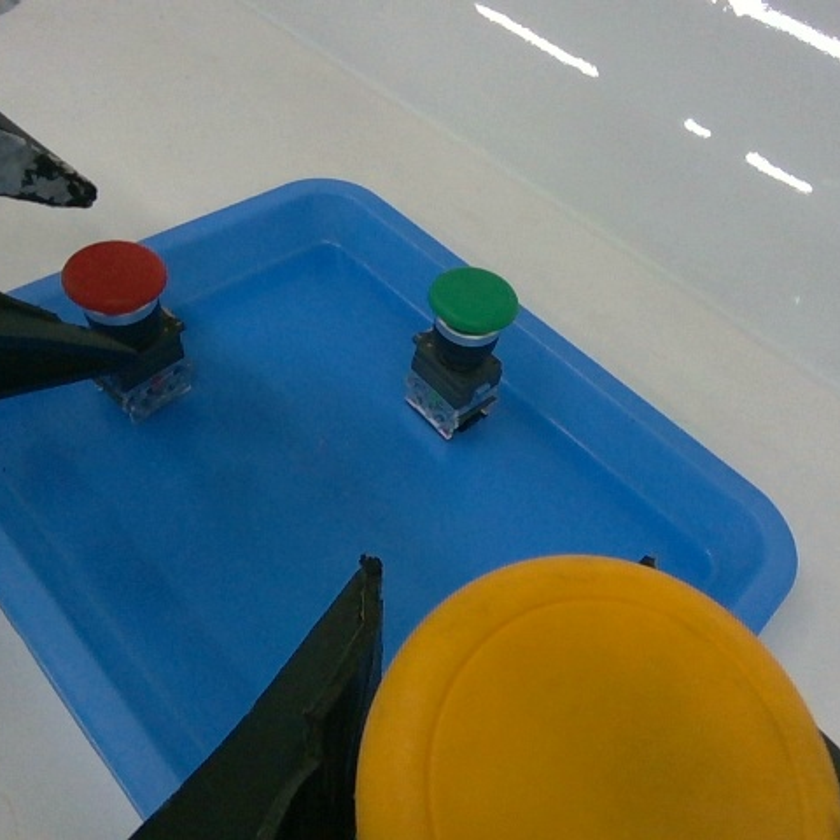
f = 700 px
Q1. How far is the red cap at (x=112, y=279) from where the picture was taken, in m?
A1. 0.268 m.

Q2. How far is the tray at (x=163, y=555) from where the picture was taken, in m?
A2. 0.281 m.

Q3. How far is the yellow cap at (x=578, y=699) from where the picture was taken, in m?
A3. 0.063 m.

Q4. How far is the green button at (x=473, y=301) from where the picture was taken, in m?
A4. 0.291 m.

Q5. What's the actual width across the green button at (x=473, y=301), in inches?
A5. 1.4 in.

